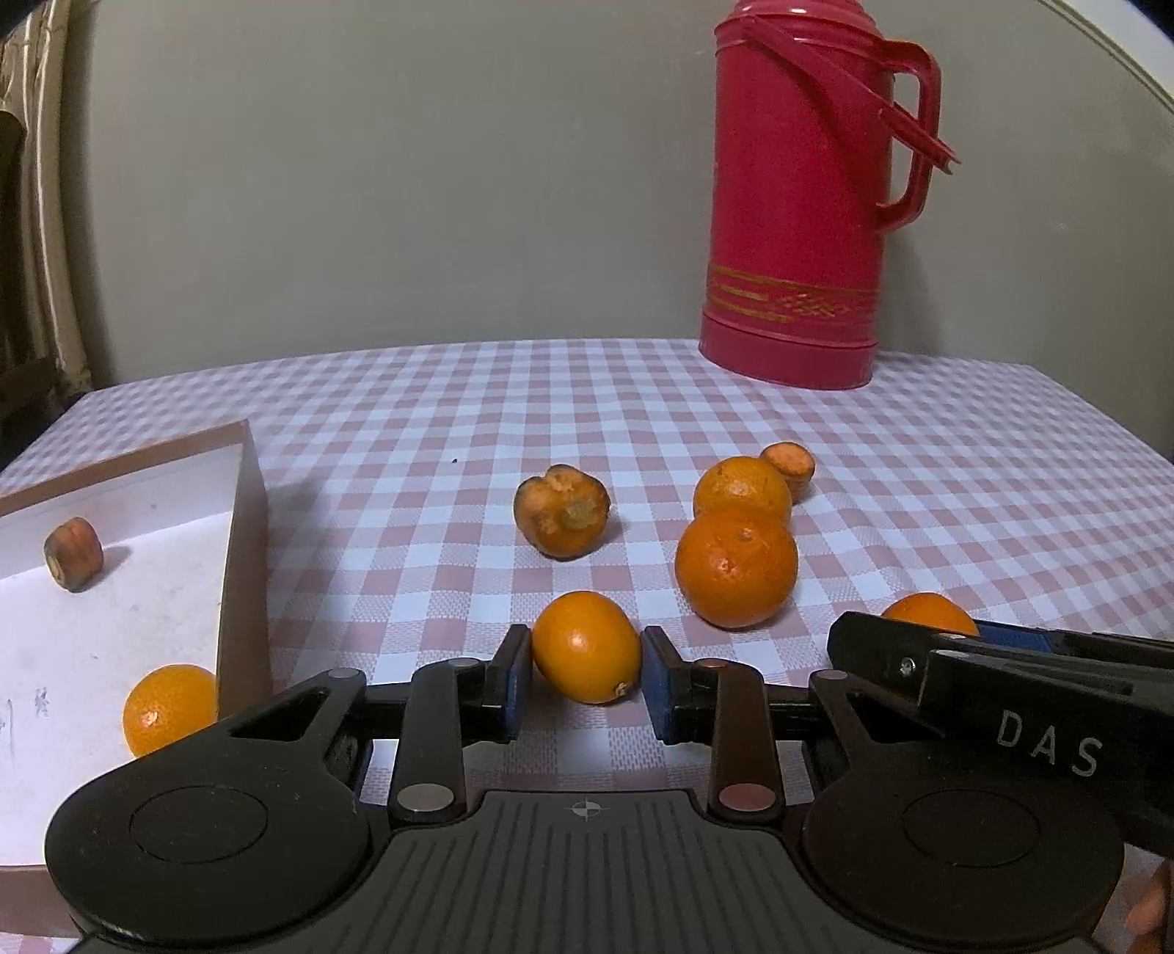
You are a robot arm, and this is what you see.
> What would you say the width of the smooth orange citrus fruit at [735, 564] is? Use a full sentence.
Edge to edge, the smooth orange citrus fruit at [735, 564] spans 4.1cm.
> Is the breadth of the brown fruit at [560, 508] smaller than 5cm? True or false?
true
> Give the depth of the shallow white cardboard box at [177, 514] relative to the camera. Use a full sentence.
In this image, the depth of the shallow white cardboard box at [177, 514] is roughly 21.5cm.
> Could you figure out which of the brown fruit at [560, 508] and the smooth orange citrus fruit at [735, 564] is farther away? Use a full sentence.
Comparing how far the brown fruit at [560, 508] and the smooth orange citrus fruit at [735, 564] are from the camera, the farther is the brown fruit.
